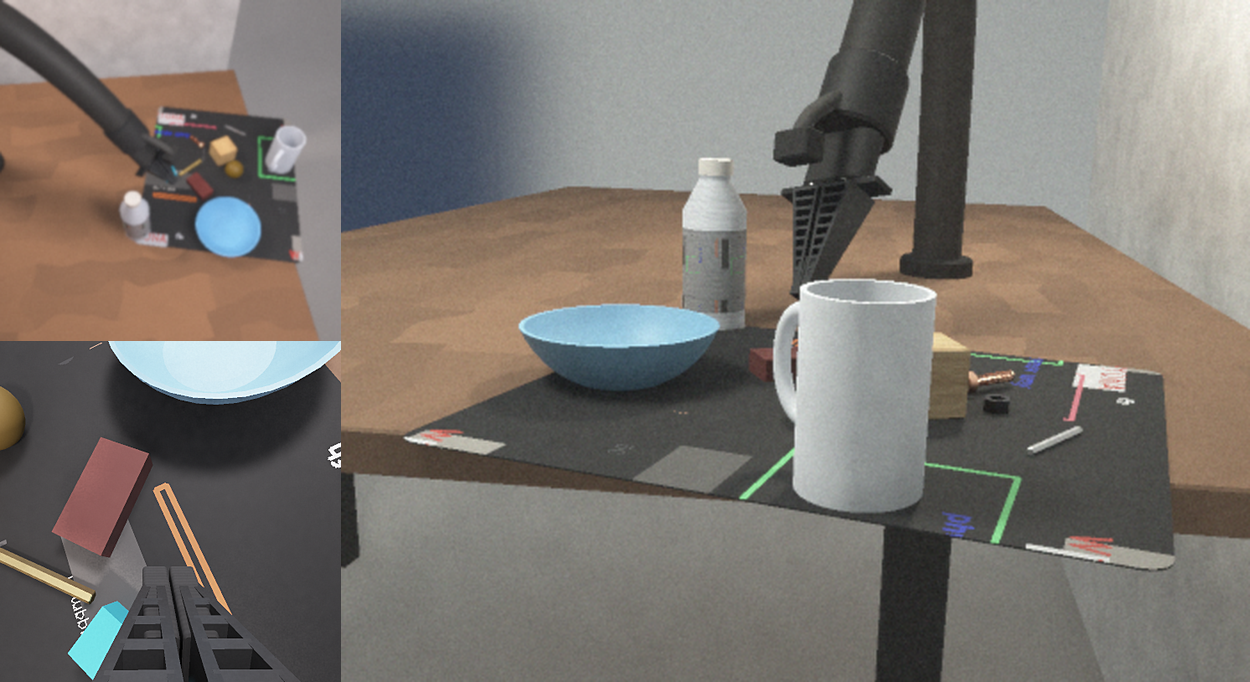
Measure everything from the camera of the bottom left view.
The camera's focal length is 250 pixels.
Next, the distance between the block seen at 104,497 and the cube seen at 98,637.
1. 137 millimetres 2. 36 millimetres 3. 70 millimetres 4. 267 millimetres
=> 3
Next, the distance between the spot at 89,363 and the spot at 63,395.
1. 32 millimetres 2. 21 millimetres
=> 1
Next, the distance between the bowl seen at 227,344 and the spot at 166,440.
1. 79 millimetres 2. 44 millimetres
=> 1
